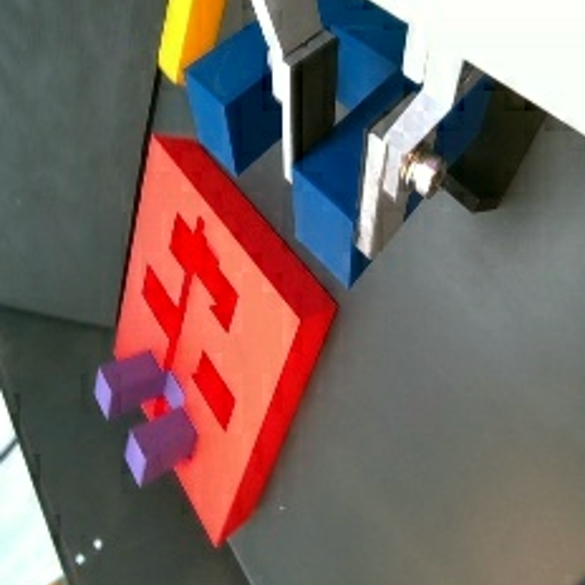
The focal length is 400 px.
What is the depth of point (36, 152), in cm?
48.9
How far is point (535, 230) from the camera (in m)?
0.24
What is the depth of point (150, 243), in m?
0.42
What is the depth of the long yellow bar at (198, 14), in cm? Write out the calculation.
True span: about 5.3 cm
Opposite edges: (167, 9), (221, 19)
Span in pixels = sqrt((221 - 167)^2 + (19 - 9)^2) = 55 px
Depth = focal length * true span / span in pixels = 400 * 5.3 / 55 = 38.5 cm
